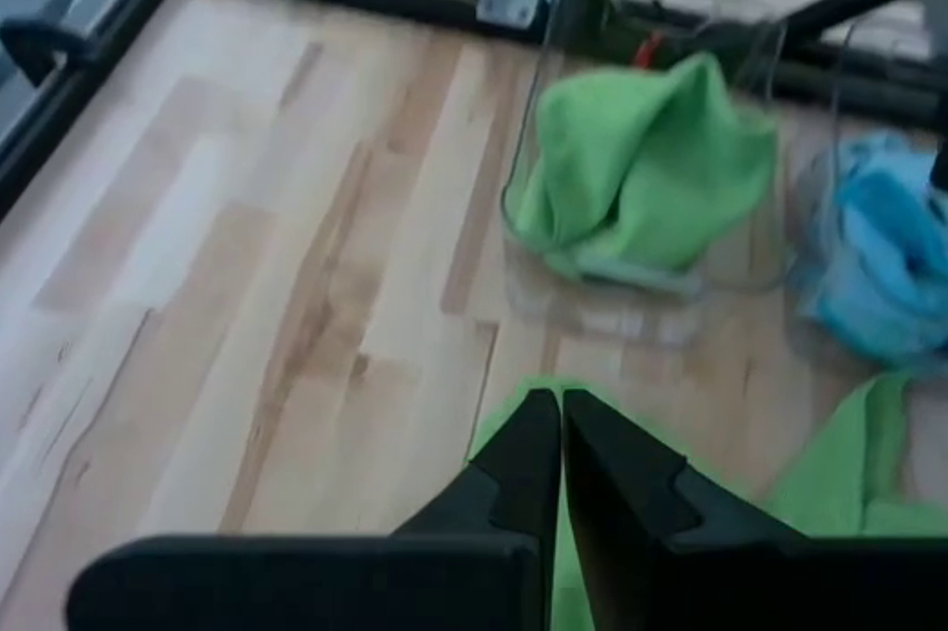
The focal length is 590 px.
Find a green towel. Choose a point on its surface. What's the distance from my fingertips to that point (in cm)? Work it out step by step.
Where the fingertips would meet: pixel (562, 413), depth ~ 11.0 cm
Green towel: pixel (654, 170), depth ~ 39.0 cm
Forward = object depth - fingertip depth = 39.0 - 11.0 = 28.0 cm
Right of the fingertips ~ 8.7 cm
Down from the fingertips ~ -11.3 cm
Total distance = sqrt(forward**2 + right**2 + down**2) = sqrt(28.0**2 + 8.7**2 + (-11.3)**2) = 31.4 cm
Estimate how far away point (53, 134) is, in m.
0.441
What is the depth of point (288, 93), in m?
0.489
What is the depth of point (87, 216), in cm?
41.9
